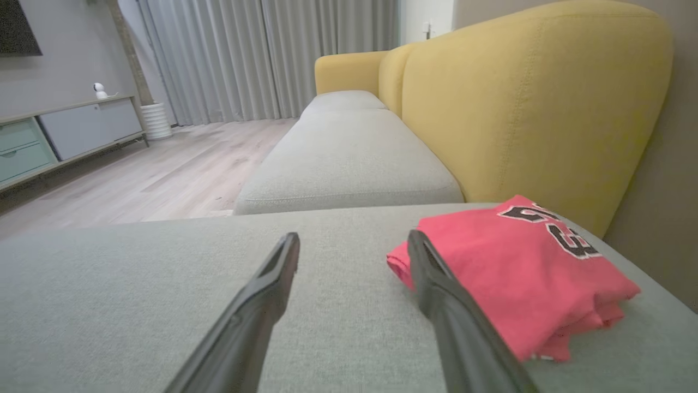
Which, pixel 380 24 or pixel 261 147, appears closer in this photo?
pixel 261 147

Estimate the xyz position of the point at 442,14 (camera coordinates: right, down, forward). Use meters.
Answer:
(0.577, -1.262, 1.628)

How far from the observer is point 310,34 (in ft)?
10.272

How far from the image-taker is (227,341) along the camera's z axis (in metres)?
0.063

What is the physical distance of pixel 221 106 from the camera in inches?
138.35

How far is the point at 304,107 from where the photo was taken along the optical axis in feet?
11.526

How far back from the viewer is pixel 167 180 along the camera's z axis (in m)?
1.757

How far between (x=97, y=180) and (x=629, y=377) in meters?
2.680

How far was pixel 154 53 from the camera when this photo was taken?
122.55 inches

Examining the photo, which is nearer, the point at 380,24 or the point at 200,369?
the point at 200,369

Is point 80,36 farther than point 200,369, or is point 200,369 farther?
point 80,36

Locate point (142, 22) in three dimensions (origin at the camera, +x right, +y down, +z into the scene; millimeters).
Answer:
(-2388, -2250, 2948)

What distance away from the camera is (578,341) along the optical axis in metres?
0.219

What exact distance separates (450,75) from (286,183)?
546 millimetres

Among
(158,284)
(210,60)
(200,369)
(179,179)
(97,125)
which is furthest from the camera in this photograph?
(210,60)

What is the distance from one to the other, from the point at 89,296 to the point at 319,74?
8.999 ft

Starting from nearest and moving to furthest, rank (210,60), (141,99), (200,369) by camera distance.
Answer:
(200,369) → (141,99) → (210,60)

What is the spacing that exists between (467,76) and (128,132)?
9.694 feet

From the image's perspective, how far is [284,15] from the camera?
3042mm

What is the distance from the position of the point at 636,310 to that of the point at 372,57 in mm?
2727

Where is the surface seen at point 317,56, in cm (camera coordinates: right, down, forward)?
(-39.4, -196.7, 324.3)

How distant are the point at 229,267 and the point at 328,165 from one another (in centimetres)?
42.6

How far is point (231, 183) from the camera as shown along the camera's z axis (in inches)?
63.79
